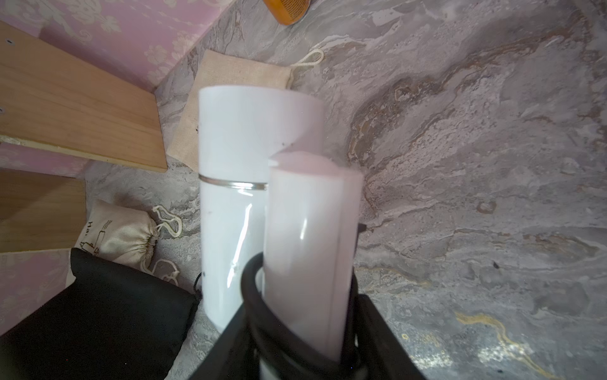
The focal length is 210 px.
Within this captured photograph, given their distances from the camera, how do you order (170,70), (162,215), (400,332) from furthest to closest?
(170,70), (162,215), (400,332)

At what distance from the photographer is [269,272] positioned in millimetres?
75

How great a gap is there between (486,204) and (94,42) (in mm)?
694

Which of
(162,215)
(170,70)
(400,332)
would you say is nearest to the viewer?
(400,332)

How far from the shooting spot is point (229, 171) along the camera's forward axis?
0.093m

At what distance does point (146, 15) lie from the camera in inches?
16.43

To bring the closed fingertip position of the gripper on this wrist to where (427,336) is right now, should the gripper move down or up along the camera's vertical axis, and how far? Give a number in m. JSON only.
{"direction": "down", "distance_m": 0.082}

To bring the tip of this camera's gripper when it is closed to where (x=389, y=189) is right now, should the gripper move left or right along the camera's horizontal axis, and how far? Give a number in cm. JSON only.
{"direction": "right", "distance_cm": 9.5}

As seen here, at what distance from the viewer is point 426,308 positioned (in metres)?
0.205

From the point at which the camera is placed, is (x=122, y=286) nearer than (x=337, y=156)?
No

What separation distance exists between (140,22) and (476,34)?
0.566 metres

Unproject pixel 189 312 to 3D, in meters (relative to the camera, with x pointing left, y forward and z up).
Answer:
(0.183, 0.341, -0.188)

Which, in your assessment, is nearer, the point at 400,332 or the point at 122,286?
the point at 400,332

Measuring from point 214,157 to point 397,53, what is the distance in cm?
25.4

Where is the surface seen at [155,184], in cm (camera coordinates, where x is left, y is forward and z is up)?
(32.0, 46.0, 0.3)

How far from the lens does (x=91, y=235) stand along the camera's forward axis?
1.361ft

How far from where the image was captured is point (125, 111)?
1.390 feet

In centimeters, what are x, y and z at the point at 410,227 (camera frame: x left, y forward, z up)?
(-11.1, 22.1, -4.0)

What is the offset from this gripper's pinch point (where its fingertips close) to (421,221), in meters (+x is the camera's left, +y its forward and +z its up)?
(-0.120, 0.122, 0.018)

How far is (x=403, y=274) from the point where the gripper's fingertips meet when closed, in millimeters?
163

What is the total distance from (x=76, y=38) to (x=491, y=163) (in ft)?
2.289

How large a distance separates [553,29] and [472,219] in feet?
0.563

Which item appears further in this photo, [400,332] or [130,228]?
[130,228]

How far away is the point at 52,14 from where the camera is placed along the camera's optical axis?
1.222ft

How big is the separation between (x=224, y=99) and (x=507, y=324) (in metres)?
0.264

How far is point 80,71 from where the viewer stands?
15.22 inches

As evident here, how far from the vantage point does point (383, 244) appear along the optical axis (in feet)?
0.759
